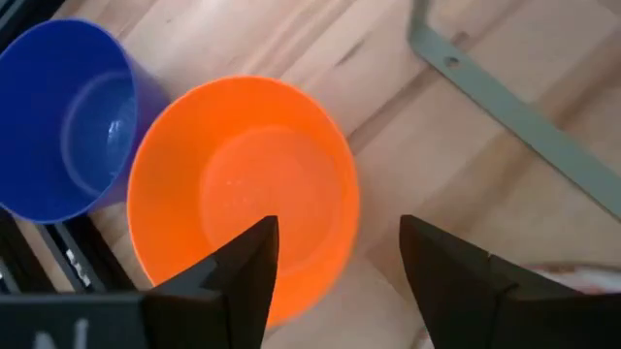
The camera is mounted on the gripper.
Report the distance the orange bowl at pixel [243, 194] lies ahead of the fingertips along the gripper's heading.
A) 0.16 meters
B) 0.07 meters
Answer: B
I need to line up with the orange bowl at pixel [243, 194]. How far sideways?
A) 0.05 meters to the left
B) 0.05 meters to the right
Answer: A
